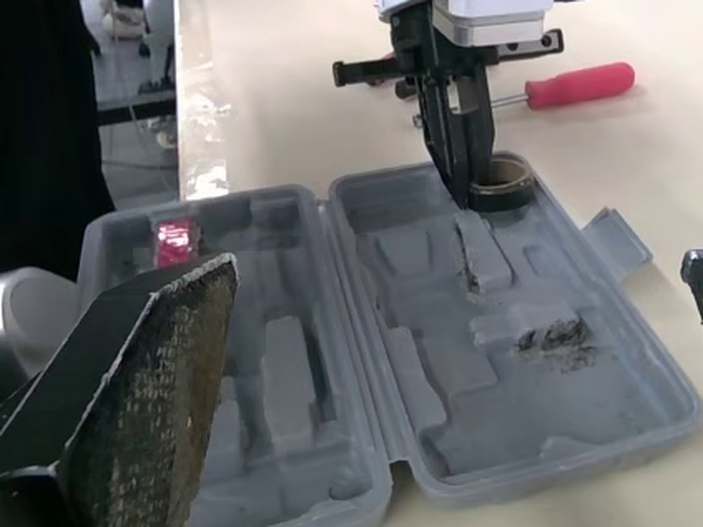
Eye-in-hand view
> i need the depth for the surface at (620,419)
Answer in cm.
25.4 cm
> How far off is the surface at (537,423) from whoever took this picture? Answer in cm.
25.6 cm
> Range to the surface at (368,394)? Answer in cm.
26.5 cm
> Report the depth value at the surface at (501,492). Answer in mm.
233 mm
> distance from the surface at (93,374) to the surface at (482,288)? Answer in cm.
26.1 cm
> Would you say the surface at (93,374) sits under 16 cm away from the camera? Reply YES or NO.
YES
